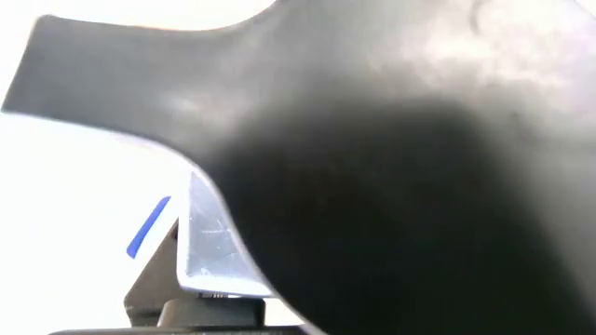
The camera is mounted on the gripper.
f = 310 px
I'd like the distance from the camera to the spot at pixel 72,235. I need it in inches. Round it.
The camera is separated from the spot at pixel 72,235 by 12 in.
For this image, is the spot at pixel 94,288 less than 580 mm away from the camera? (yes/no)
yes
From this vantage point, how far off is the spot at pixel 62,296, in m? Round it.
From the viewpoint of this photo, the spot at pixel 62,296 is 0.29 m away.
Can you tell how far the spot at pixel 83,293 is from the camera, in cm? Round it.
The estimated depth of the spot at pixel 83,293 from the camera is 30 cm.
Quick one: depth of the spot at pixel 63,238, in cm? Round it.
The depth of the spot at pixel 63,238 is 31 cm.
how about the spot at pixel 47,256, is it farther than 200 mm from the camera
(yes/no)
yes
